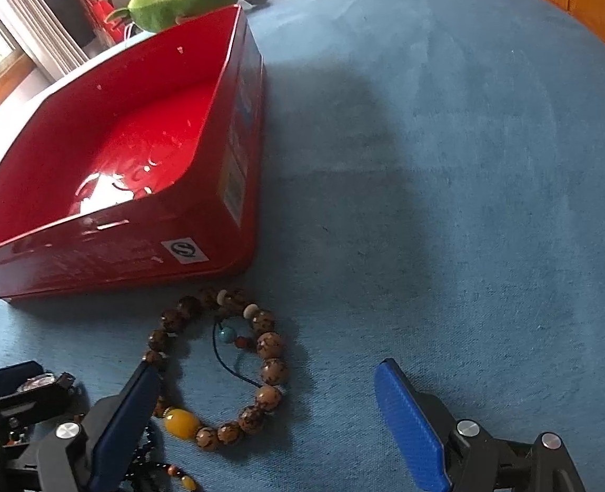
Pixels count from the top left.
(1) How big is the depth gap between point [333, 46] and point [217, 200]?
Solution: About 144 millimeters.
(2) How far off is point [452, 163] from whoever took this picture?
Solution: Roughly 173 millimeters from the viewpoint.
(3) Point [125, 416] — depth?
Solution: Close to 71 millimeters.
